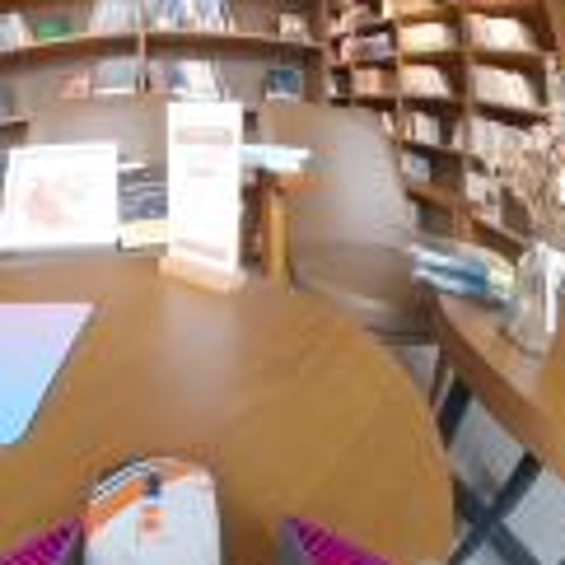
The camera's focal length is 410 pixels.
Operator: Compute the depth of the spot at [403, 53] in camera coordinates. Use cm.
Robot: 263.4 centimeters
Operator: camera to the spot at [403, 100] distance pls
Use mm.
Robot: 2867 millimeters
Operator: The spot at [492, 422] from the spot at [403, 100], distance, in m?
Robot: 2.529 meters
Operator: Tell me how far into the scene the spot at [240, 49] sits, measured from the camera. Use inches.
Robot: 75.8 inches
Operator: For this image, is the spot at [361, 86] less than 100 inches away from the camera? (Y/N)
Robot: N
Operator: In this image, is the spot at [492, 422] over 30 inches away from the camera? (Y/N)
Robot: Y
